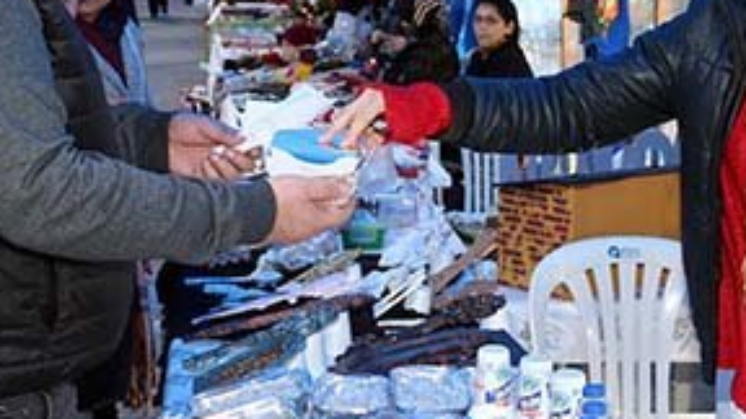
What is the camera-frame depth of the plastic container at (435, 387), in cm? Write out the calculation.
Edges: (390, 391), (471, 390)
Actual size across the view ~ 15.6 cm
Apparent size = sqrt((471 - 390)**2 + (391 - 390)**2) = 81 px
Focal length ~ 1360 px
Distance from the camera = focal length * actual size / apparent size = 1360 * 15.6 / 81 = 261.9 cm
